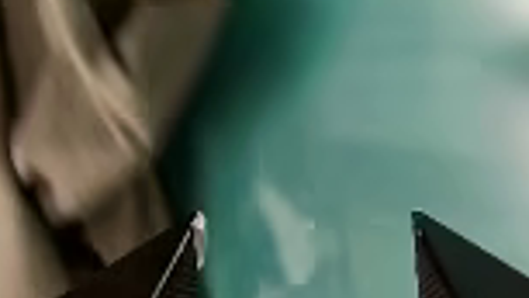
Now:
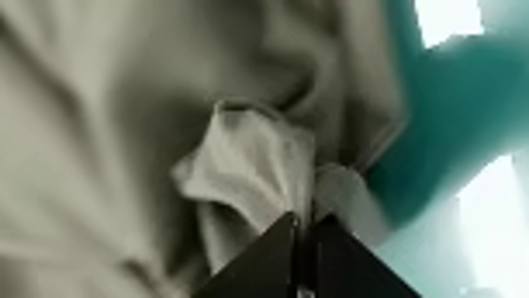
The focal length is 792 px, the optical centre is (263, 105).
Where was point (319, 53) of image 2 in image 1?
out of view
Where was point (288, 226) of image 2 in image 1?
on the gripper
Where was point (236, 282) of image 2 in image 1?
on the gripper
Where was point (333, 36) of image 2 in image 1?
out of view
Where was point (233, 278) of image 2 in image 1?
on the gripper
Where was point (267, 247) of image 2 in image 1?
on the gripper
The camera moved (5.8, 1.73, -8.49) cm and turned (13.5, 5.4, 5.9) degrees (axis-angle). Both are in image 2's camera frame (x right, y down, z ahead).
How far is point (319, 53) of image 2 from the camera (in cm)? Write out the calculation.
Match in image 1: out of view, so can't triangulate
Depth ≈ 21.1 cm
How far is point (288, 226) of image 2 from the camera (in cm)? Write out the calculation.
Match in image 1: it moves with the camera, so can't triangulate
Depth ≈ 15.3 cm
